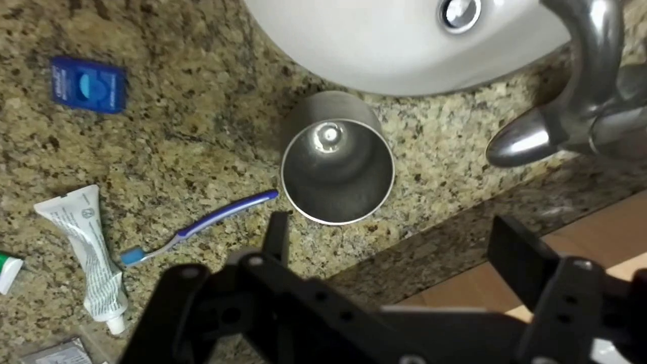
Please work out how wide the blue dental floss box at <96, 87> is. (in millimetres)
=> 40mm
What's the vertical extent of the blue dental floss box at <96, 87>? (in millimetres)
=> 24mm
